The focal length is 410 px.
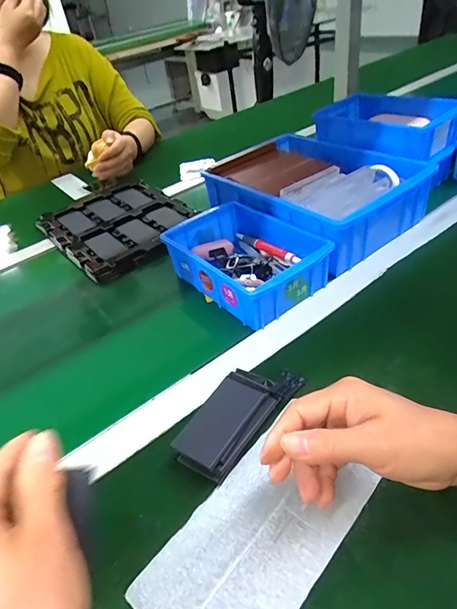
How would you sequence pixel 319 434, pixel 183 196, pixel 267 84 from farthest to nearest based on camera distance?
pixel 267 84 > pixel 183 196 > pixel 319 434

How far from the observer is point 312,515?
12.28 inches

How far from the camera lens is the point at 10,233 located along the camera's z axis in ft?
2.487

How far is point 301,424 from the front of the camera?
273mm

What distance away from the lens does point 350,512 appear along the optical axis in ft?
1.015

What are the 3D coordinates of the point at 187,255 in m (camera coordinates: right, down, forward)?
(-0.052, -0.062, 0.522)

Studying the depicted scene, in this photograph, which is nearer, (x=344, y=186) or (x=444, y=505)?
(x=444, y=505)

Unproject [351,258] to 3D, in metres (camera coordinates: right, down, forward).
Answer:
(0.161, -0.061, 0.542)

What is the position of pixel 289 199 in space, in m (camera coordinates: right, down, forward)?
(0.078, -0.134, 0.530)

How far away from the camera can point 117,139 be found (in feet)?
2.677

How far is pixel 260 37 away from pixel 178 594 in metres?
1.417

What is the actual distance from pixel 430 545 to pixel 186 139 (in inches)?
39.52

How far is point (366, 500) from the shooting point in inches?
12.30

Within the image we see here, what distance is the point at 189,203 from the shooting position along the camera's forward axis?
75.4 centimetres

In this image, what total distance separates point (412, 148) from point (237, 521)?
0.545 m

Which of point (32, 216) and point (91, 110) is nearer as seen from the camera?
point (32, 216)

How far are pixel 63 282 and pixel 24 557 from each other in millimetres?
479

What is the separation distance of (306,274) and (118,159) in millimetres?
519

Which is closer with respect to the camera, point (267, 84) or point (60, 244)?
point (60, 244)

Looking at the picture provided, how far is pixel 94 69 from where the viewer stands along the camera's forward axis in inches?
37.30

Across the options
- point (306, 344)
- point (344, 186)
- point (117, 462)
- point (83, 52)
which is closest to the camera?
point (117, 462)

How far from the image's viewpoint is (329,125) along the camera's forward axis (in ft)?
2.204

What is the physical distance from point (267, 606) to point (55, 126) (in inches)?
38.67
